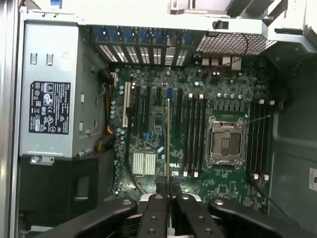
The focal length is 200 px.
From the camera's point of view, is the motherboard at x=158, y=119 or the spot at pixel x=236, y=32 farther away? -> The motherboard at x=158, y=119
Camera-wise, the CPU socket at x=225, y=143 or the black label at x=50, y=106, which is closer? -> The black label
Distance of the spot at pixel x=286, y=149 from the lens, in cm? A rough figure will do. Say it as you would aloud. -> Thirty-four centimetres
From the camera's point of view, is the spot at pixel x=286, y=128 or the spot at pixel x=76, y=130 farther away? -> The spot at pixel x=286, y=128
How far away does the spot at pixel x=190, y=49 sit from the point where this was shot, in cm? A rough figure will do. Say it as you would aloud. -> Twenty-nine centimetres
Tell me which of the spot at pixel x=249, y=37 and the spot at pixel x=113, y=114 sits nearer to the lens. -> The spot at pixel x=249, y=37
How far does the CPU socket at x=225, y=143 sit from the motherboard at x=158, y=119, in cm? A rough figure will do. Say it as you would aloud. -> Fourteen centimetres
